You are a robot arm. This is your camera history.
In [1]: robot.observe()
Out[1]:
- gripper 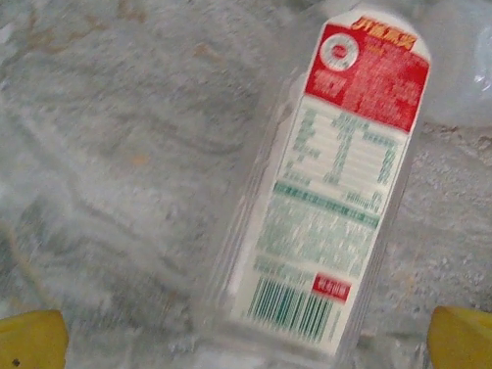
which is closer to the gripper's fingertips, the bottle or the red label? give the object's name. red label
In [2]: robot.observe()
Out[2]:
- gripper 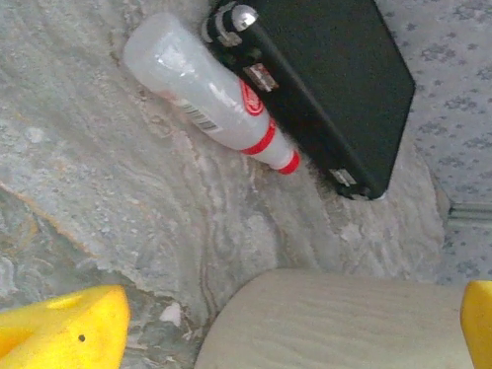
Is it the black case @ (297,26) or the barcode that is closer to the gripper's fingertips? barcode
